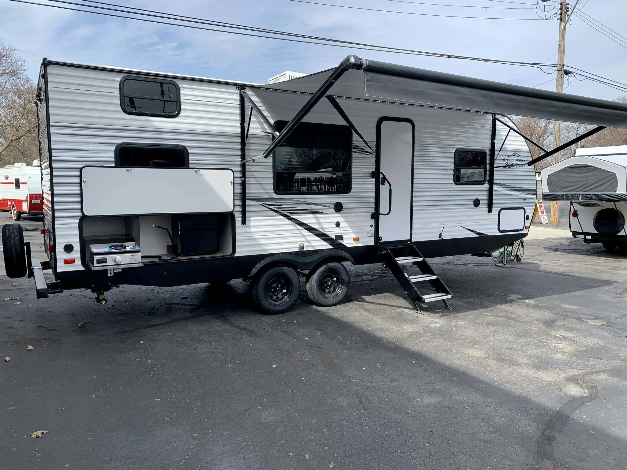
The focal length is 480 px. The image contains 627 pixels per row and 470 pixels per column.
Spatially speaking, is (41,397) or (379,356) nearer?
(41,397)

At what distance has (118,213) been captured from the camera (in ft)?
17.4

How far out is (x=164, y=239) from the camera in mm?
6195

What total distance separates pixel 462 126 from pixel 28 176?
1877 centimetres

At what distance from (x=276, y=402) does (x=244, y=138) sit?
3392 millimetres

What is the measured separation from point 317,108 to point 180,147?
6.52 feet

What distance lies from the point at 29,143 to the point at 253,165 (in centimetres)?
3866

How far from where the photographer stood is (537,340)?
571 centimetres

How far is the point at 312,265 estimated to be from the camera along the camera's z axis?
674cm

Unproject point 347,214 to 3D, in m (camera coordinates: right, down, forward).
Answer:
(0.50, -0.30, 6.98)

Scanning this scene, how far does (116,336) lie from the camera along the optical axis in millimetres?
5672

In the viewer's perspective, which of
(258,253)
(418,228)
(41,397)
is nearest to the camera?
(41,397)

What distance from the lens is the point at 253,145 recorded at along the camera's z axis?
6.20 meters

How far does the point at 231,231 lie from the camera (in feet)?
20.0

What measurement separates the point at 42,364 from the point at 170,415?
187cm

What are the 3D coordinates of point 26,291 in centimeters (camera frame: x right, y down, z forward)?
(-473, 93, 785)

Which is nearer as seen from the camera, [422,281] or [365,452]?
[365,452]

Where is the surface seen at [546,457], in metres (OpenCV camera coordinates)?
(1.62, 1.56, 3.33)

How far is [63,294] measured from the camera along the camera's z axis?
7.58m

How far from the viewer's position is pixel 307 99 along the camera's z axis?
21.5 ft

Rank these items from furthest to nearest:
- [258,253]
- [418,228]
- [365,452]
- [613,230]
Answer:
[613,230] > [418,228] > [258,253] > [365,452]

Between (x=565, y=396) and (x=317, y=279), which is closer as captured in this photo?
(x=565, y=396)

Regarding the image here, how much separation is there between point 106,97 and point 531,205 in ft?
24.3
